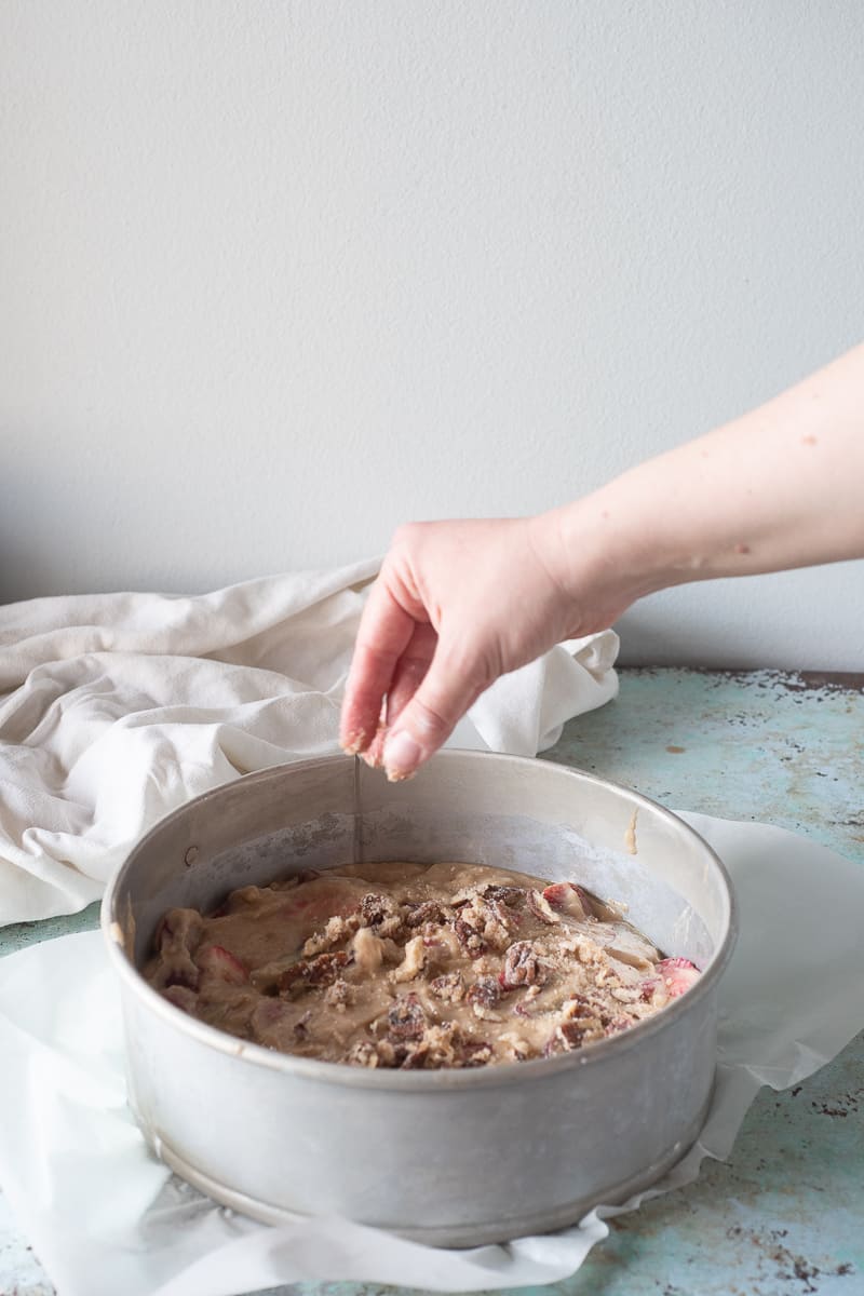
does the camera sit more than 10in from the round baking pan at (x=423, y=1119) yes
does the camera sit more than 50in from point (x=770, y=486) no
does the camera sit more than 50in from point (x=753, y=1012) no
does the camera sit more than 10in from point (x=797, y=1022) yes
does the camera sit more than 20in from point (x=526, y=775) yes
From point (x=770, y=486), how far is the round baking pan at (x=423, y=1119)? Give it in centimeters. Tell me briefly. As the crow flies, point (x=770, y=486) to the round baking pan at (x=423, y=1119) is 25.6cm.
